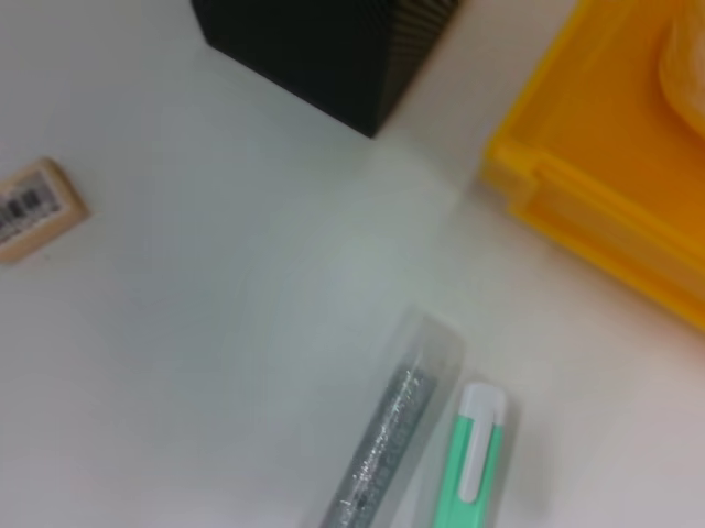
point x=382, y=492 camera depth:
21.7 cm
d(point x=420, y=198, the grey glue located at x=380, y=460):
9.0 cm
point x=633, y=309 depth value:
23.1 cm
